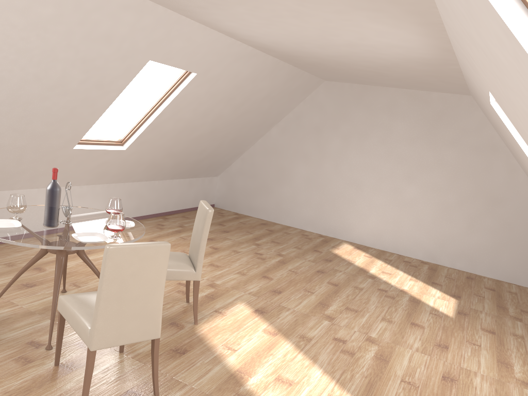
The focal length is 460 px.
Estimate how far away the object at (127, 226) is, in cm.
367.7
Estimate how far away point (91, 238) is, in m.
3.191
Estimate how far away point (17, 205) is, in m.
3.348
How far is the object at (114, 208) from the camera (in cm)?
381.3
